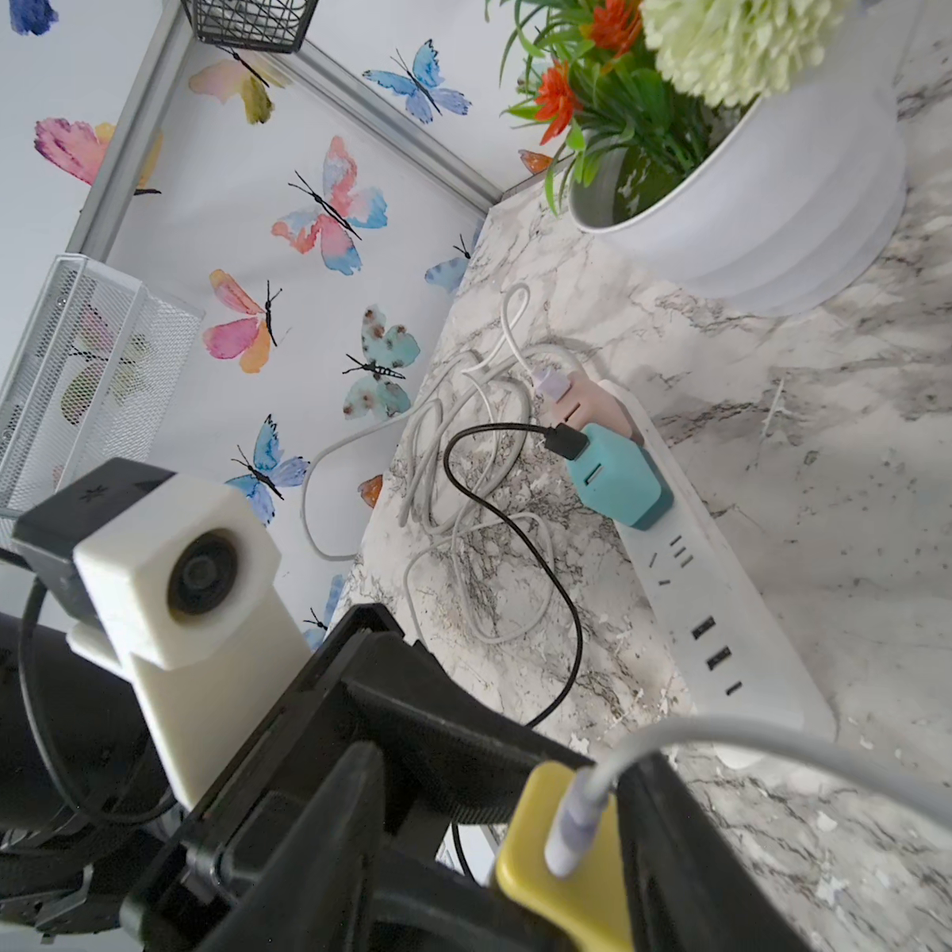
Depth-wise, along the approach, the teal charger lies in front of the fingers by 6in.
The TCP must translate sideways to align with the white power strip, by 4in right.
